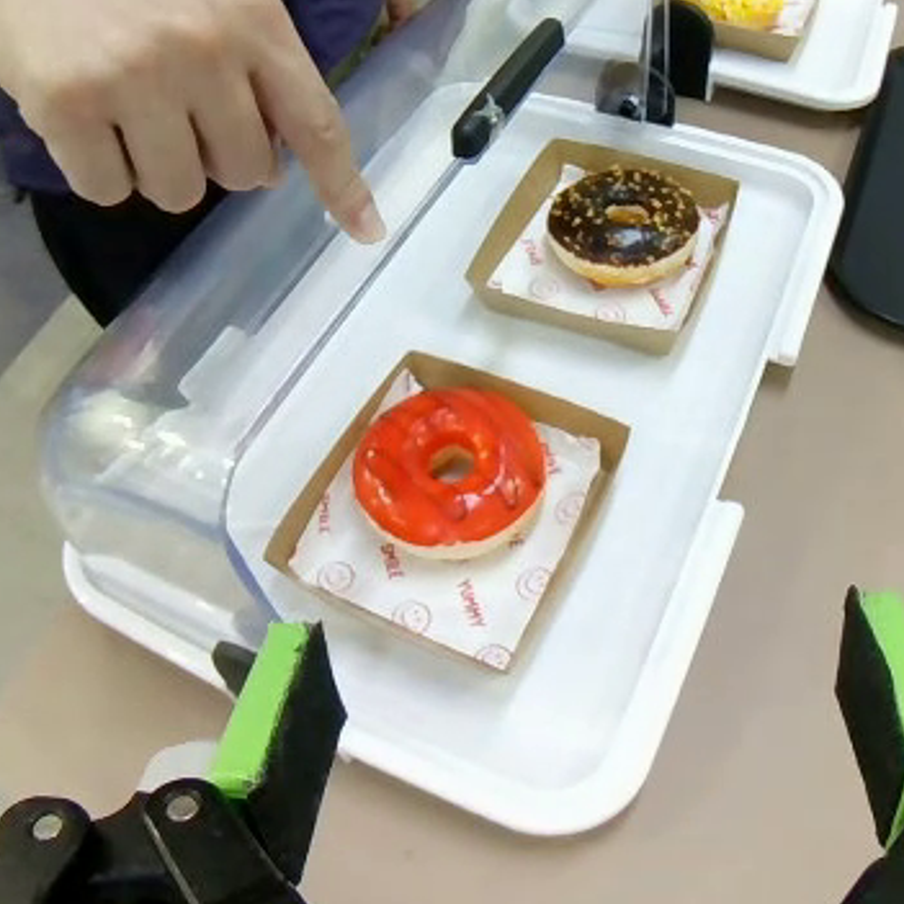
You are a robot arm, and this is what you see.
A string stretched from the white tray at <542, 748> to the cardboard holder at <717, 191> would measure 14.4 inches.
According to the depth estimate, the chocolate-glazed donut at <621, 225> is 22.1 inches from the camera.
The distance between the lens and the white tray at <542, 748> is 15.2 inches.
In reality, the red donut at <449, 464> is 3.6 inches wide.
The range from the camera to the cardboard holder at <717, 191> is 23.4 inches.
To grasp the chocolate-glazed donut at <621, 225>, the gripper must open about 3.5 inches.
